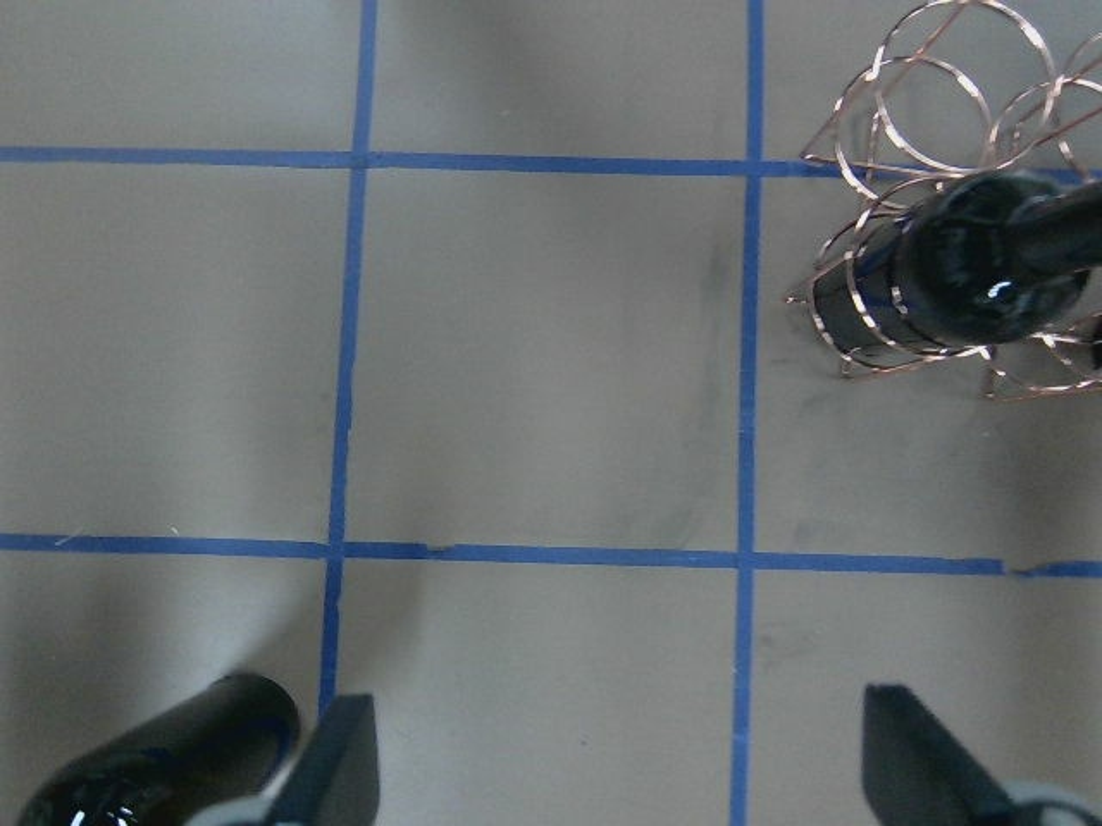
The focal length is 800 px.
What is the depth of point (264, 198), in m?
0.488
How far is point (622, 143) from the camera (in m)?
0.490
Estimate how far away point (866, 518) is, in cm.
47.6
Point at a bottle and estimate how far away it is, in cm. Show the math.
Position in the image: (982, 265)
Opposite edges: (948, 187), (973, 347)
Apparent size = sqrt((973 - 948)**2 + (347 - 187)**2) = 162 px
Real size ~ 6.6 cm
Depth = focal length * real size / apparent size = 800 * 6.6 / 162 = 32.6 cm
